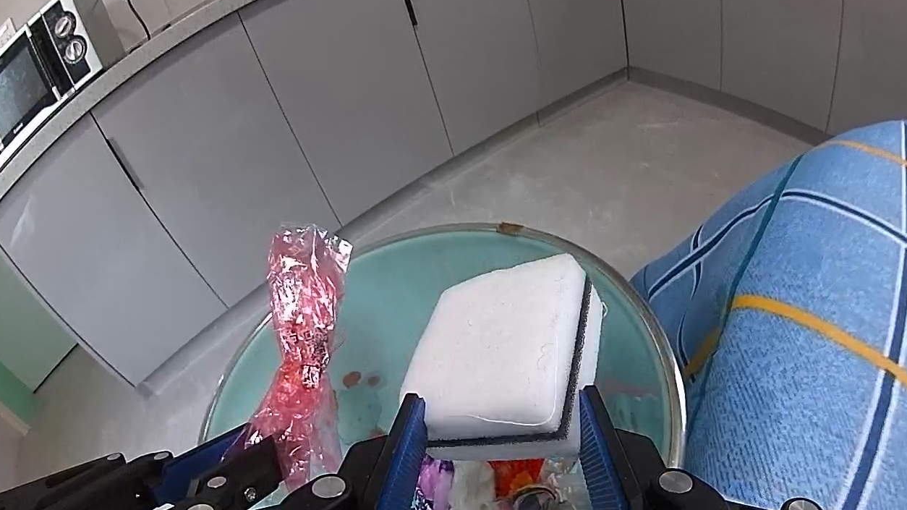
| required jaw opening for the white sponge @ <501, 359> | 57 millimeters |
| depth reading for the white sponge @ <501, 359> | 123 millimeters |
